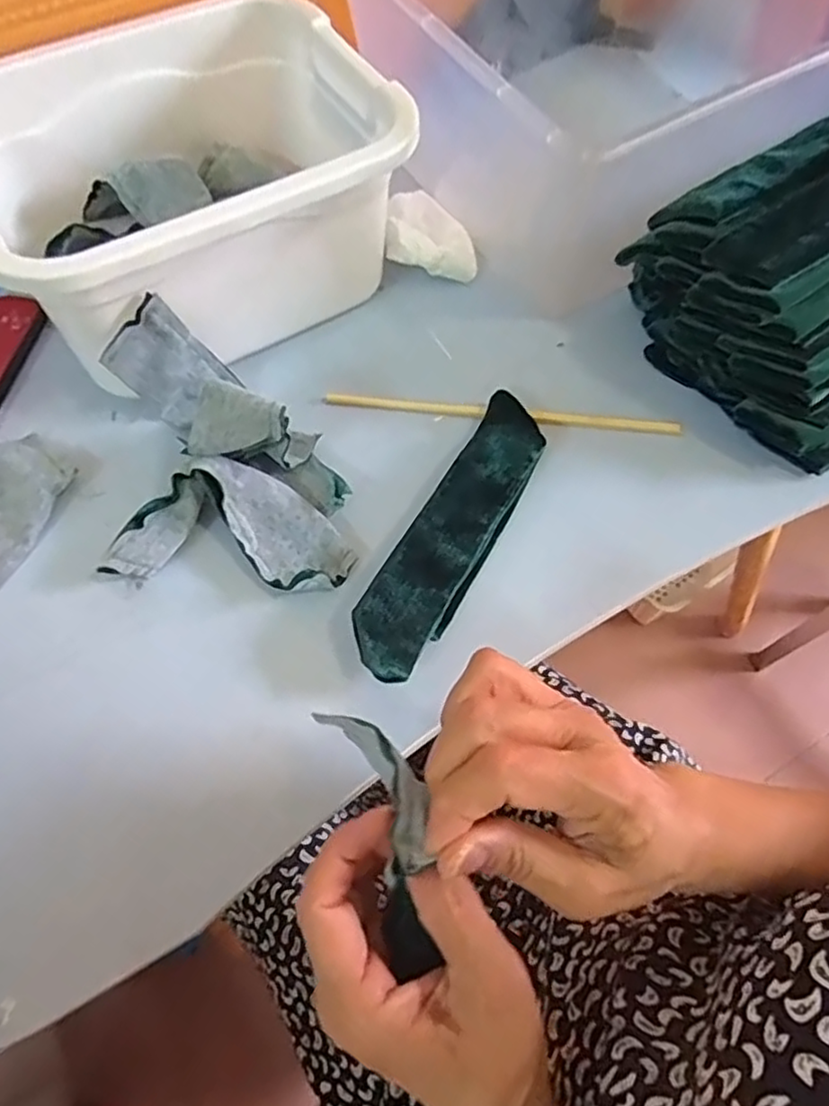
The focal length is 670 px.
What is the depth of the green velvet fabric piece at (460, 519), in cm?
38.3
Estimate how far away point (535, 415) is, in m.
0.439
